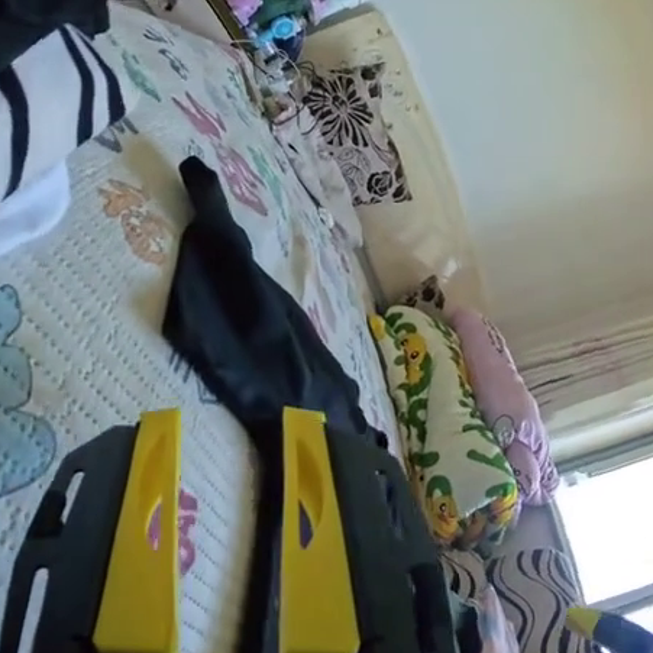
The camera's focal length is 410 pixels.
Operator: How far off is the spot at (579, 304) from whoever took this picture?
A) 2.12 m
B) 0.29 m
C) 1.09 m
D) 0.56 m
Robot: A)
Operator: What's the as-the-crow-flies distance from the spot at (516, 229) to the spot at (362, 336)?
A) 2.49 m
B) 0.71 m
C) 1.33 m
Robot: C)
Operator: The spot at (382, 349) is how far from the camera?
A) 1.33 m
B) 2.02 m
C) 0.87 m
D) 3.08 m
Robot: A)
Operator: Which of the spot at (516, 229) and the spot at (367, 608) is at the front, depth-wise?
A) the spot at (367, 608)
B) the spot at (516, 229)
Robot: A)
